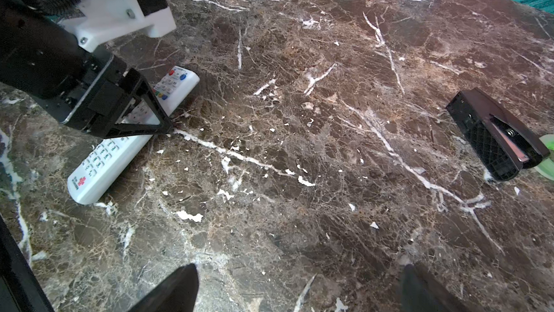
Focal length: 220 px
[request] how far is the remote control at (91, 179) away from the gripper tips
[reply] That's about 26.8 centimetres.
